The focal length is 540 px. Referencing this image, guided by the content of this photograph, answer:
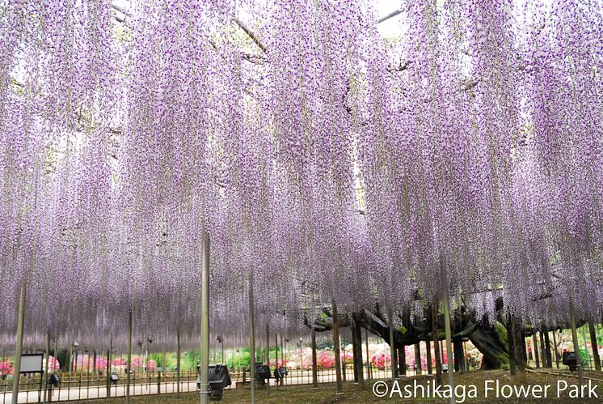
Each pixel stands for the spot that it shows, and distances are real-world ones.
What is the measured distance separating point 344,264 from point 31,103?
7.28m

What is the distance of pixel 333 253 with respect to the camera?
1105 centimetres

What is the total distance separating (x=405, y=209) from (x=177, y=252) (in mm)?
5918

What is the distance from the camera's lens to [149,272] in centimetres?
1340

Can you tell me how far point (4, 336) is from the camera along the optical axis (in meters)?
23.8

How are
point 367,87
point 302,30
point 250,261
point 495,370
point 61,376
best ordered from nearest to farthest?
point 302,30 → point 367,87 → point 250,261 → point 495,370 → point 61,376

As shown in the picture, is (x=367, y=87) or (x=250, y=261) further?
(x=250, y=261)

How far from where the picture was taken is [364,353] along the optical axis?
42500mm

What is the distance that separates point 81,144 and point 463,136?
19.9ft

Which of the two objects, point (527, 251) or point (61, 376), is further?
point (61, 376)

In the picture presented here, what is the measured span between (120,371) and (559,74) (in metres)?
37.1

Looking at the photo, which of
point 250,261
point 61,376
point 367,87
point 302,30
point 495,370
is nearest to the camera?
point 302,30

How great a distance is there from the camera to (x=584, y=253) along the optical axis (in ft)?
34.2

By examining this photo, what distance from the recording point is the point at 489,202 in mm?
8023

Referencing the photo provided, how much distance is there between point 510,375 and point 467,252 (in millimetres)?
5862

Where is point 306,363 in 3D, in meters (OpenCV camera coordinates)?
(0.40, 12.22, 41.12)

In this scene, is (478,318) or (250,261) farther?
(478,318)

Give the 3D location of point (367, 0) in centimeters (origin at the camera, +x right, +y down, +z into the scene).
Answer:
(72, -219, 588)

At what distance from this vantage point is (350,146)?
6.95 m

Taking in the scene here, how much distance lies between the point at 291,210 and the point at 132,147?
337cm

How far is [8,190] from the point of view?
8.66 m

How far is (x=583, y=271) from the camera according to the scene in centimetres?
1163

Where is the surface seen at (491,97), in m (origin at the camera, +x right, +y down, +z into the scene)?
(1.97, -1.08, 5.60)
